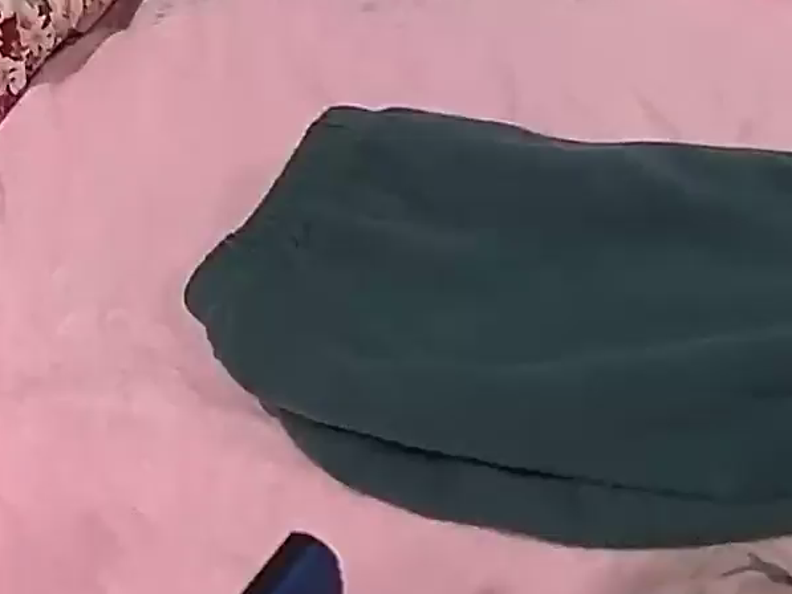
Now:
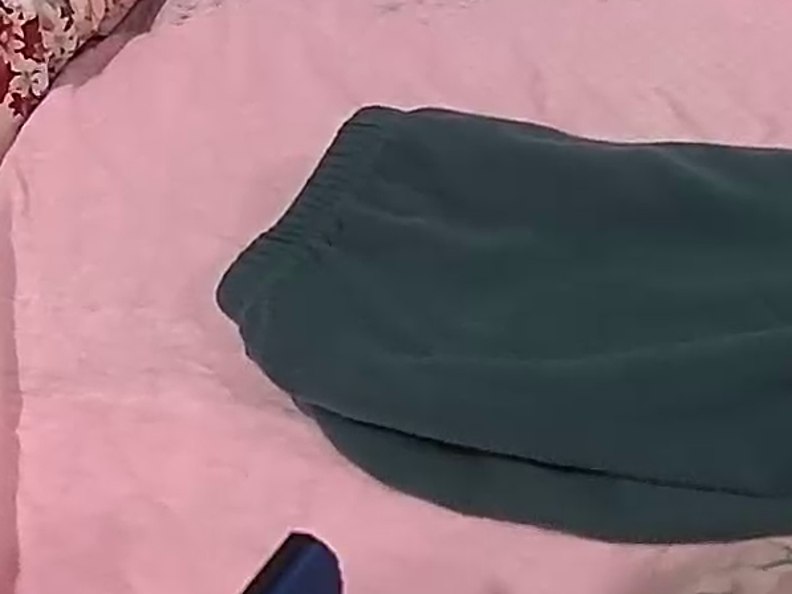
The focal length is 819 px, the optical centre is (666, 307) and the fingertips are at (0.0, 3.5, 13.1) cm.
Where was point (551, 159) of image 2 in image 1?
[520, 160]
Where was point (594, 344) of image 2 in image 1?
[561, 348]
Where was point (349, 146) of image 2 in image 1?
[317, 147]
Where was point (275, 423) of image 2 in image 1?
[244, 427]
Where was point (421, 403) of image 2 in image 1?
[387, 407]
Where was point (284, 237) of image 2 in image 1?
[251, 239]
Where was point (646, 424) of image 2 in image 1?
[610, 430]
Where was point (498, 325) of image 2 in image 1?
[465, 329]
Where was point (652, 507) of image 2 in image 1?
[615, 512]
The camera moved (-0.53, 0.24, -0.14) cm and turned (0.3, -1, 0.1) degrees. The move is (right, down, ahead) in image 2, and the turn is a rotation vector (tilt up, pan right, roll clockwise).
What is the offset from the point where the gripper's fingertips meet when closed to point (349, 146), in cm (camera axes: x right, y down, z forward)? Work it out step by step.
In image 1: (317, 147)
Lens distortion: too large to triangulate
Depth by eye ≈ 25.5 cm
Right of the camera ≈ -10.6 cm
Down from the camera ≈ -5.4 cm
From the fingertips = (right, down, depth) − fingertips = (-10.6, -5.4, 25.5) − (0.0, 3.5, 13.1) = (-10.6, -8.9, 12.4) cm
Is that point where the fingertips would close? no
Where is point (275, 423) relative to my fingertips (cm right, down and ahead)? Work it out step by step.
In image 1: (244, 427)
Lens distortion: too large to triangulate
Depth by eye ≈ 22.4 cm
Right of the camera ≈ -11.7 cm
Down from the camera ≈ 3.5 cm
From the fingertips = (right, down, depth) − fingertips = (-11.7, 3.5, 22.4) − (0.0, 3.5, 13.1) = (-11.7, 0.0, 9.3) cm
Is that point where the fingertips would close? no
